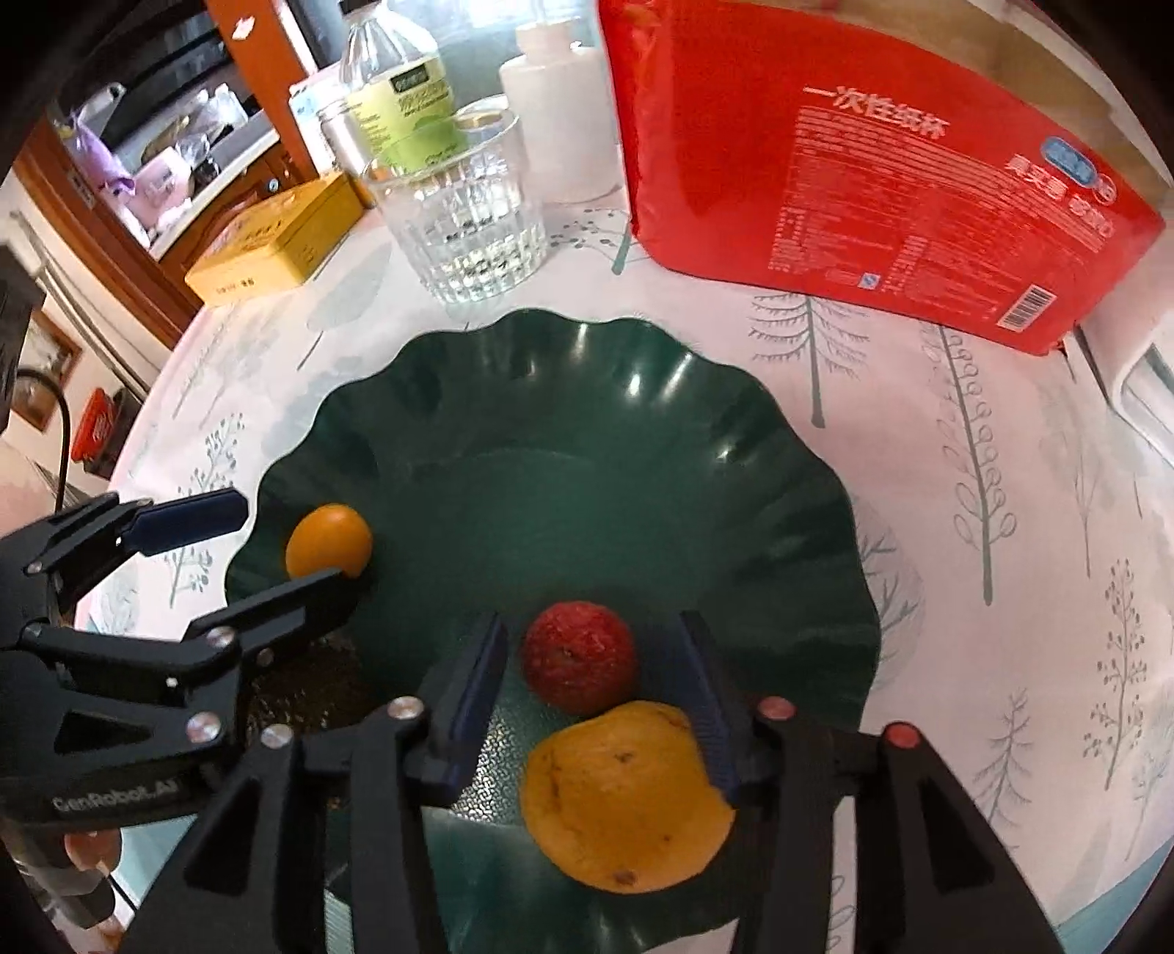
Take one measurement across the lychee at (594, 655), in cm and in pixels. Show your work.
Actual size: about 3.3 cm
Edges: (521, 670), (635, 647)
Size in the image = sqrt((635 - 521)^2 + (670 - 647)^2) = 116 px
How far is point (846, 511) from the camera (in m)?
0.122
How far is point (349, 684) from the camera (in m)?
0.114
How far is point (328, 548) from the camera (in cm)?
14.2
